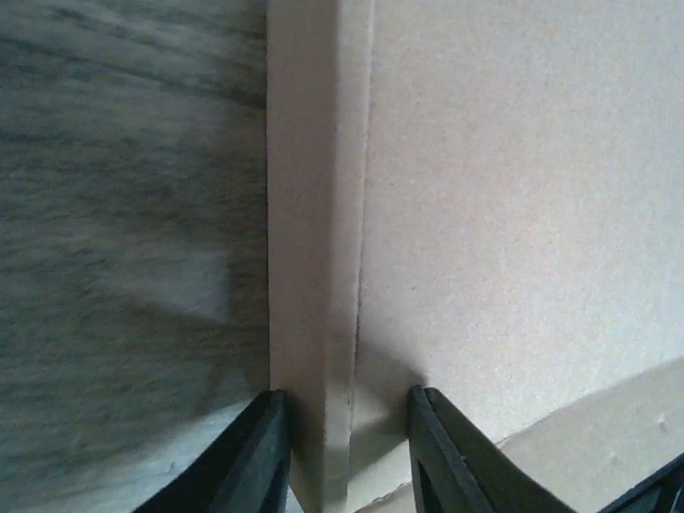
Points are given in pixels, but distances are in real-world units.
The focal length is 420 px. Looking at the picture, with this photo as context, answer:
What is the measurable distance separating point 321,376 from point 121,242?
0.04 metres

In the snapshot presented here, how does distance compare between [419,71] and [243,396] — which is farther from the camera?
[243,396]

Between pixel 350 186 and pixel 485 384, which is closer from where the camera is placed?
pixel 350 186

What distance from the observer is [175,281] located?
0.09 metres

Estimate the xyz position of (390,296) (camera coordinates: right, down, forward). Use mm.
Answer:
(9, 8, 82)

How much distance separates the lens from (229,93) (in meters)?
0.08

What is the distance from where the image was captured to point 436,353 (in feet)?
0.30

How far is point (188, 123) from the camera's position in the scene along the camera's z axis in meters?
0.08

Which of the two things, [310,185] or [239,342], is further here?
[239,342]

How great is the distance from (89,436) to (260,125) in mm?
73

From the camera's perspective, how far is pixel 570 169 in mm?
102

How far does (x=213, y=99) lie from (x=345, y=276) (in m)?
0.04

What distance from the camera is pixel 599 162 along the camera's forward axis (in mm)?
108

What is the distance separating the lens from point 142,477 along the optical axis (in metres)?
0.09

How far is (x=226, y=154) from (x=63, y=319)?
4.4 cm

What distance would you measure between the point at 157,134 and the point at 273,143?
0.071ft

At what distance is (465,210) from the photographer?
0.09 meters

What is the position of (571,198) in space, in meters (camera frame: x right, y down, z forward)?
(0.058, -0.015, 0.105)

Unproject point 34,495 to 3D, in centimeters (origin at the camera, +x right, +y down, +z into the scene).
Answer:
(-6.1, 4.7, 8.3)

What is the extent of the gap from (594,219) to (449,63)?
0.07 meters

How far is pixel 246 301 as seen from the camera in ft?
0.32
